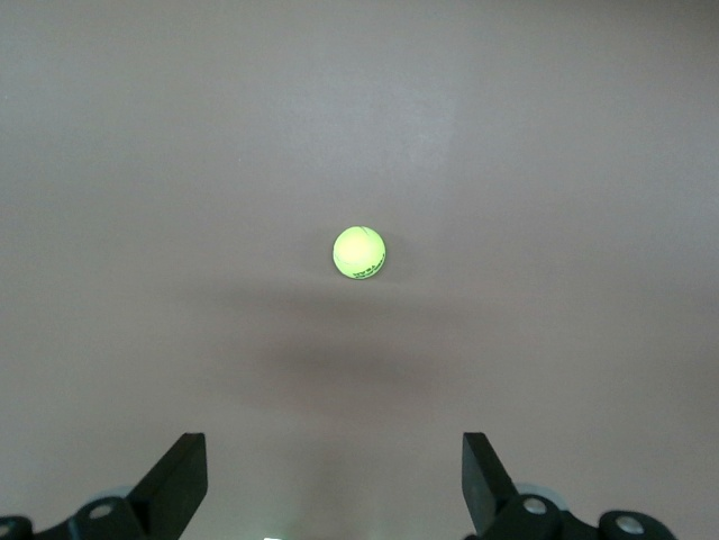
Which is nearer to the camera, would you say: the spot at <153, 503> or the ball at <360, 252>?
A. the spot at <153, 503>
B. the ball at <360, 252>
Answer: A
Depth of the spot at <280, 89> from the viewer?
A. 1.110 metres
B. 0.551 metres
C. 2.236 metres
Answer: B
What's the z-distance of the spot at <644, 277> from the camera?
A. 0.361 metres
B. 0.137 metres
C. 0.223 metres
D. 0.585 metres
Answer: D
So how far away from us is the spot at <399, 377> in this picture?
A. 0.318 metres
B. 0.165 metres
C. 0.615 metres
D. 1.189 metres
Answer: C
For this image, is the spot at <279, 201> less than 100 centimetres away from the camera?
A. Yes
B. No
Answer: A
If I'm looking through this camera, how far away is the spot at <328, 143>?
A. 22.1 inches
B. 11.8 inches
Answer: A
